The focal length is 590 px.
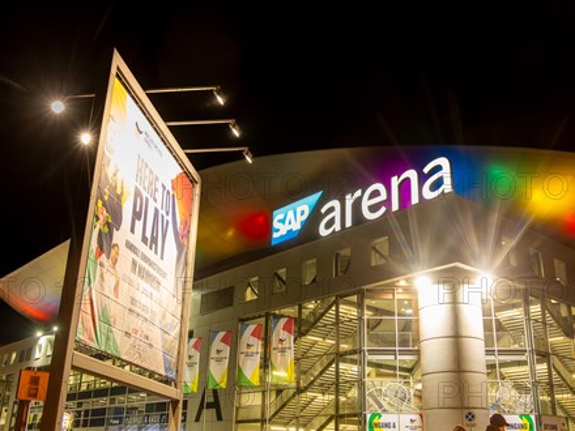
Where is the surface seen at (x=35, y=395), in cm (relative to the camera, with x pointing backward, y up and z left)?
(-783, -237, 331)

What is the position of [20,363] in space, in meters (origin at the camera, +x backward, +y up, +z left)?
(-67.34, -16.77, 30.17)

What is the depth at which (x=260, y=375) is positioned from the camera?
116 feet

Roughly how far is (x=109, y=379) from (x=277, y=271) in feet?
92.0

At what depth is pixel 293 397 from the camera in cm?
3426

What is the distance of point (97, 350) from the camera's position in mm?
8806

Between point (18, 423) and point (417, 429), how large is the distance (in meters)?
23.6

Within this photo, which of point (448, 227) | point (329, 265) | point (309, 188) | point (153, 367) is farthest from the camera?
point (309, 188)

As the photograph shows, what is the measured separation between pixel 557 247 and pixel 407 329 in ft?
32.5

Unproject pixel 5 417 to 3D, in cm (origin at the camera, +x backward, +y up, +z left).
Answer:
(-6979, -2366, 3295)

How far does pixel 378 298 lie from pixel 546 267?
9.71m

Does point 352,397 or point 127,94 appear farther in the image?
point 352,397

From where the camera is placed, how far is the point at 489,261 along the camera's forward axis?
92.4ft

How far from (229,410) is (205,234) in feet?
45.0

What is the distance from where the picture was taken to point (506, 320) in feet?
108

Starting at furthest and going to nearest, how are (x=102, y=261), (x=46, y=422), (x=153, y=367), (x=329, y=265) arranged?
1. (x=329, y=265)
2. (x=153, y=367)
3. (x=102, y=261)
4. (x=46, y=422)

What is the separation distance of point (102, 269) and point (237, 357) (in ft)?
94.5

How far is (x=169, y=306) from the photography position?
12.1 metres

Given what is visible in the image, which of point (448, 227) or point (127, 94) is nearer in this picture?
point (127, 94)

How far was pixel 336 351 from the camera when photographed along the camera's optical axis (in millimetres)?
32384

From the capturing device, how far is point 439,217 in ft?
93.6

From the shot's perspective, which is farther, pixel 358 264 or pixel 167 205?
pixel 358 264

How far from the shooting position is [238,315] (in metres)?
38.3
